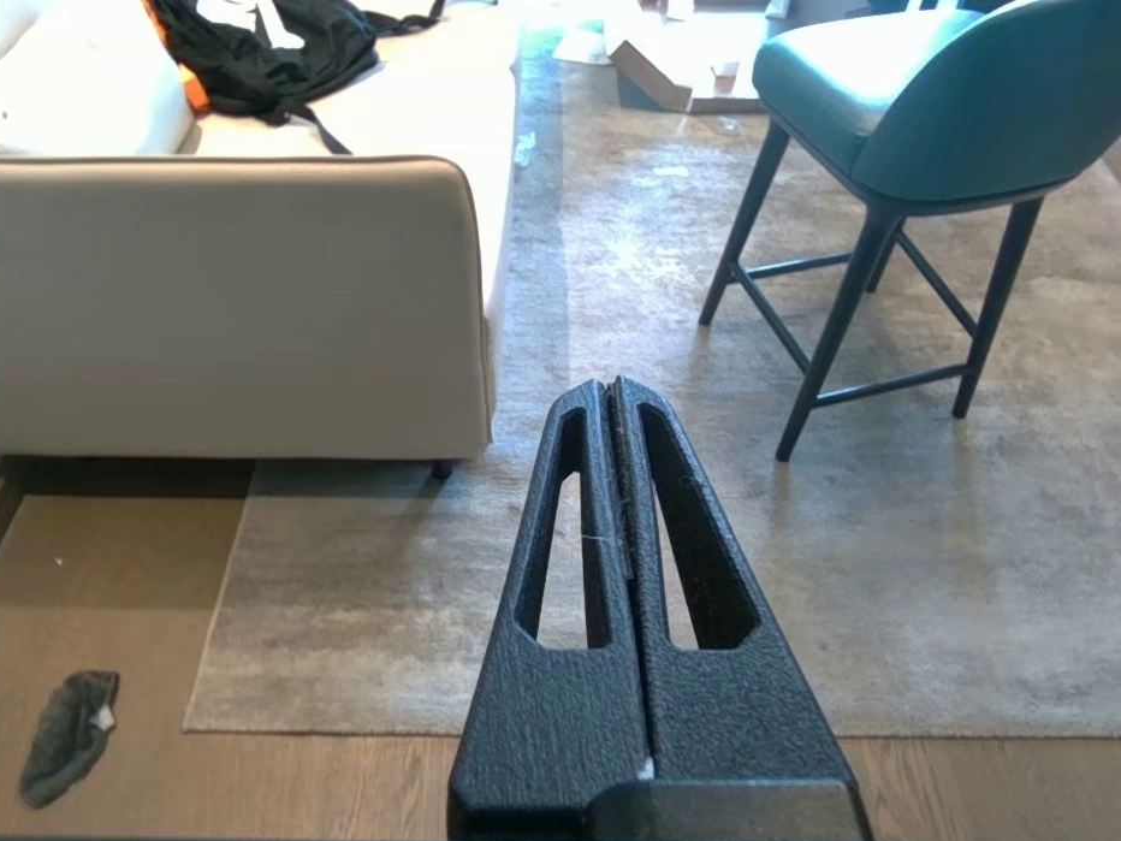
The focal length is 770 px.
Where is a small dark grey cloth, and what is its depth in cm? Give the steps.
Pixel: (67, 738)
Edge pixels: (36, 728), (106, 749)
Apparent span = sqrt((106 - 36)^2 + (749 - 728)^2) = 73 px
Physical span ≈ 10.8 cm
Distance = focal length * physical span / apparent span = 770 * 10.8 / 73 = 113.9 cm
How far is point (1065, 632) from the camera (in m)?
1.212
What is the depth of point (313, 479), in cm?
136.4
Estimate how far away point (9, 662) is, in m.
1.171
